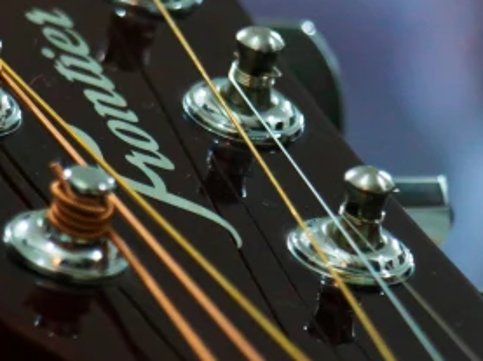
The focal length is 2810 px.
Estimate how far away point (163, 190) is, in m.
0.339
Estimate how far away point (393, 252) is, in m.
0.339
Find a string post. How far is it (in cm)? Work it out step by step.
Location: (248, 95)
Edges: (238, 142), (262, 27)
Apparent size = sqrt((262 - 238)^2 + (142 - 27)^2) = 117 px
Real size ≈ 1.5 cm
Depth = focal length * real size / apparent size = 2810 * 1.5 / 117 = 36.0 cm
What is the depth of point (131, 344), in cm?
31.1
